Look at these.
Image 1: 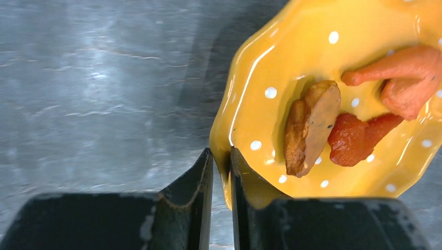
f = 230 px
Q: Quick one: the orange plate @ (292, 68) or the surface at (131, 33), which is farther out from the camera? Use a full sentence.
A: When the surface at (131, 33) and the orange plate @ (292, 68) are compared by camera distance, the farther is the orange plate @ (292, 68).
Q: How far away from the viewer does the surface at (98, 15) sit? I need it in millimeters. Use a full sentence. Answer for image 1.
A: The surface at (98, 15) appears at a camera distance of 114 mm.
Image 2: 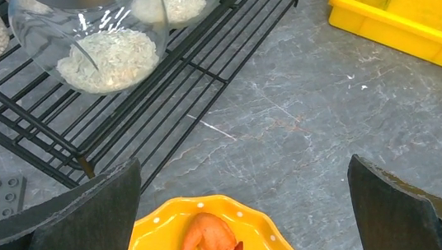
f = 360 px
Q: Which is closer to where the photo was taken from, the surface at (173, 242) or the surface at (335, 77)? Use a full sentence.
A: Comparing the surface at (173, 242) with the surface at (335, 77), the nearer to the camera is the surface at (173, 242).
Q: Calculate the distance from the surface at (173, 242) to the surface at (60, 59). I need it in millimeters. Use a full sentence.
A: The segment joining the surface at (173, 242) and the surface at (60, 59) has a length of 210 mm.
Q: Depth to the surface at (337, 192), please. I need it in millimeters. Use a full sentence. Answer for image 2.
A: In camera coordinates, the surface at (337, 192) has a depth of 413 mm.
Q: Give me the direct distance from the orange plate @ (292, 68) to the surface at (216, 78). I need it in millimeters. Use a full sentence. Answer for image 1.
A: distance from the orange plate @ (292, 68) to the surface at (216, 78) is roughly 49 mm
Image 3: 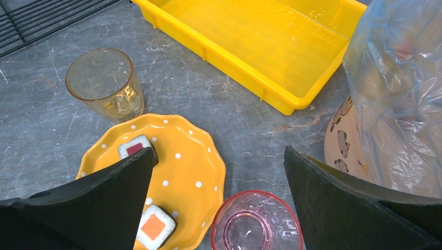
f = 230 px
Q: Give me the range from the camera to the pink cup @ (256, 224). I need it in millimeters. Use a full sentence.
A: The z-distance from the camera to the pink cup @ (256, 224) is 290 mm.
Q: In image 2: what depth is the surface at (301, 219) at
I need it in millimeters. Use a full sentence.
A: As far as I can tell, the surface at (301, 219) is 394 mm from the camera.
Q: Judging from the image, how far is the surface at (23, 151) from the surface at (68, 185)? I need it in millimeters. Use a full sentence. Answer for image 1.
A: The segment joining the surface at (23, 151) and the surface at (68, 185) has a length of 32 mm.
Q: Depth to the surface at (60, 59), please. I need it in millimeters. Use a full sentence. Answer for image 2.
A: The camera is separated from the surface at (60, 59) by 244 mm.
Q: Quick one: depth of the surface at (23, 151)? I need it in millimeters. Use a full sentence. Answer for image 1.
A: The camera sees the surface at (23, 151) at a depth of 129 mm.
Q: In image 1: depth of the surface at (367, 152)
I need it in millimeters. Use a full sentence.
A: Measured from the camera, the surface at (367, 152) is 166 mm away.
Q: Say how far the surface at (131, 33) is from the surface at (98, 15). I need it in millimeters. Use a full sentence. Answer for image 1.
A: The real-world distance between the surface at (131, 33) and the surface at (98, 15) is approximately 17 mm.
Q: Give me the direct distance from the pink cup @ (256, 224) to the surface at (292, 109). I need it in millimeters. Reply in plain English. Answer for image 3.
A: Straight-line distance, the pink cup @ (256, 224) to the surface at (292, 109): 168 mm.
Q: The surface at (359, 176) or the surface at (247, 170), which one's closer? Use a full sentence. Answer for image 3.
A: In the comparison between the surface at (247, 170) and the surface at (359, 176), the closer to the camera is the surface at (359, 176).
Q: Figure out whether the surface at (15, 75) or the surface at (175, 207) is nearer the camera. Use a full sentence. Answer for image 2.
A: Comparing how far the surface at (175, 207) and the surface at (15, 75) are from the camera, the nearer is the surface at (175, 207).
